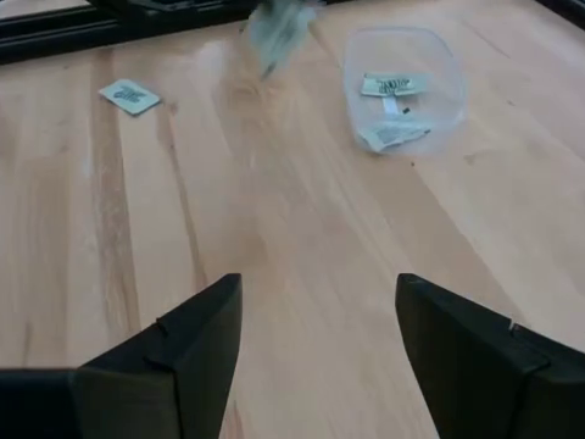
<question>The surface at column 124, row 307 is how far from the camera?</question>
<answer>Around 25.8cm</answer>
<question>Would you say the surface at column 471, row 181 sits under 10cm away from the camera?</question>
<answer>Nope</answer>
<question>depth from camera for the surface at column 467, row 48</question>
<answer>Around 45.3cm</answer>
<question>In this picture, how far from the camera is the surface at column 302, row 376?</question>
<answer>Around 23.2cm</answer>
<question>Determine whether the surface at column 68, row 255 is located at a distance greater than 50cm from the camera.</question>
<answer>Nope</answer>
